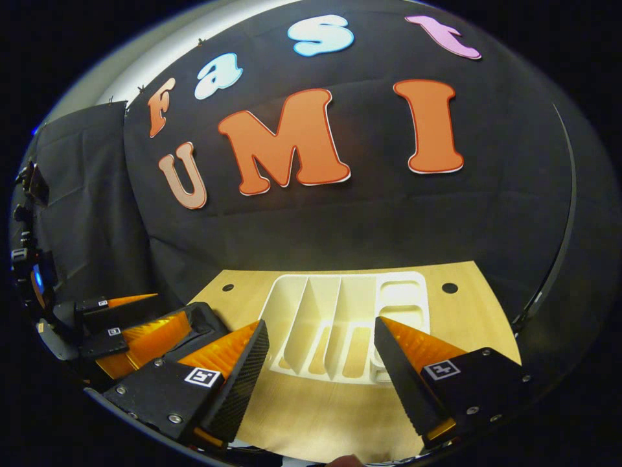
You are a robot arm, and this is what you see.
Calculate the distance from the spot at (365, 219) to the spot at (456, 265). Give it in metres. The direct distance between the spot at (365, 219) and the spot at (456, 265) works out to 0.388 m.
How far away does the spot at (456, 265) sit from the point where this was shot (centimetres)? In this image, the depth of the spot at (456, 265) is roughly 58.8 cm.
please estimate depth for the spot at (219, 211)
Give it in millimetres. The range from the camera to the spot at (219, 211) is 724 mm.
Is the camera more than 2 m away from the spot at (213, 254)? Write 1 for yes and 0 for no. 0
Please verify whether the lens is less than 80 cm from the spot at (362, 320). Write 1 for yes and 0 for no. 1
